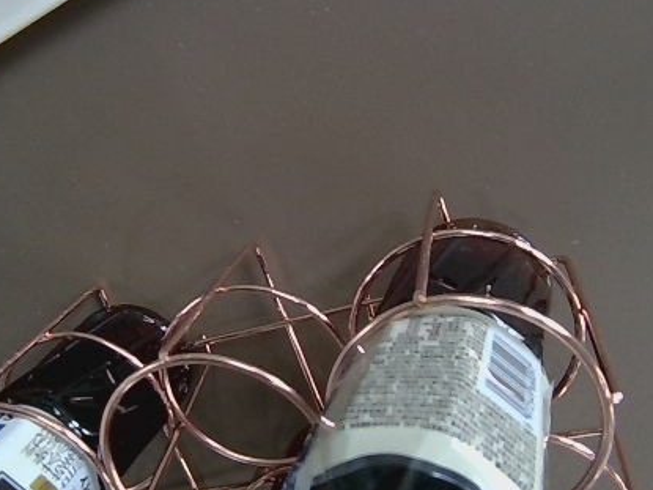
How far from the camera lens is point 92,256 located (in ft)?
1.18

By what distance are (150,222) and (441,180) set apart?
0.459 feet

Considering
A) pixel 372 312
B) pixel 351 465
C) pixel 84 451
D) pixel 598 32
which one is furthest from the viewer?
pixel 372 312

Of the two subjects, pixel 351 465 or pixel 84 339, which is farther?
pixel 84 339

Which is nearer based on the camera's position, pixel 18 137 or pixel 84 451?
pixel 84 451

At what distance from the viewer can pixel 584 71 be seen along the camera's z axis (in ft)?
1.02

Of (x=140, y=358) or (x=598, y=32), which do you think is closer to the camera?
(x=598, y=32)

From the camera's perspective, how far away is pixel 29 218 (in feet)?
1.16

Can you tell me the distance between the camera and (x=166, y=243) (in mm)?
353

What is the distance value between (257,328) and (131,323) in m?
0.06

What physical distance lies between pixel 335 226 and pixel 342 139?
0.136 ft

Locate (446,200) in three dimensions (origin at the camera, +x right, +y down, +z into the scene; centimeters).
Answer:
(5.4, -2.0, 33.4)

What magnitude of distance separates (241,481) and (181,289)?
115mm

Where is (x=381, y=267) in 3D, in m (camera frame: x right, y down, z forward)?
(0.026, 0.010, 0.347)

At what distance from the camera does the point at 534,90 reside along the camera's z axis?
31.4 cm

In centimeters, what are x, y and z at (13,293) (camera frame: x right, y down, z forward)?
(-16.3, 2.5, 37.1)

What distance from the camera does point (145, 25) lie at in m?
0.32

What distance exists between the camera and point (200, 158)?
0.34 m

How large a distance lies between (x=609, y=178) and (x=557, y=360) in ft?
0.30

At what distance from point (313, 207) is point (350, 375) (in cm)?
13.8

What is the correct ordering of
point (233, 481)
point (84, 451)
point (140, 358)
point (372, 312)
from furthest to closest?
1. point (233, 481)
2. point (372, 312)
3. point (140, 358)
4. point (84, 451)

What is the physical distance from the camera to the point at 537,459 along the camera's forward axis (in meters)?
0.19

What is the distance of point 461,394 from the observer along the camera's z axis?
189 mm
